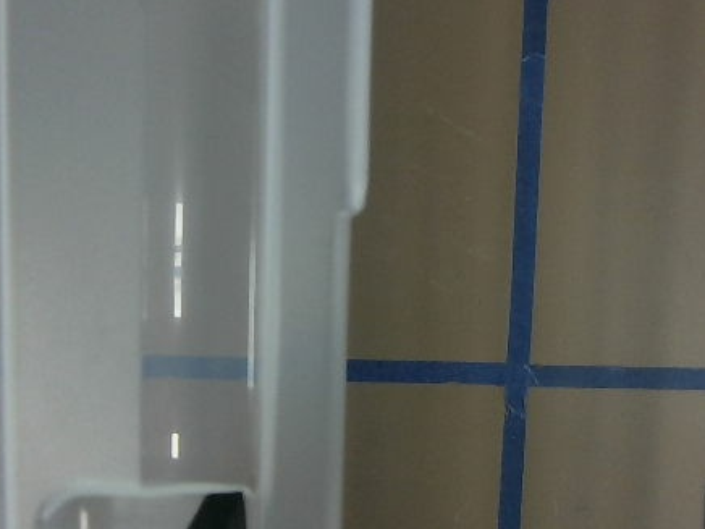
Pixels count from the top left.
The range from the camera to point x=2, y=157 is 31.6 centimetres.
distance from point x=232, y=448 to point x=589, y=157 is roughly 19.8 centimetres
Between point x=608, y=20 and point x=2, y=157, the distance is 25.5 centimetres.
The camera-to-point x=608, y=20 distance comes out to 30.1 centimetres.
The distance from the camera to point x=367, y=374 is 32.8 centimetres.
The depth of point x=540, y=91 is 30.7 centimetres.
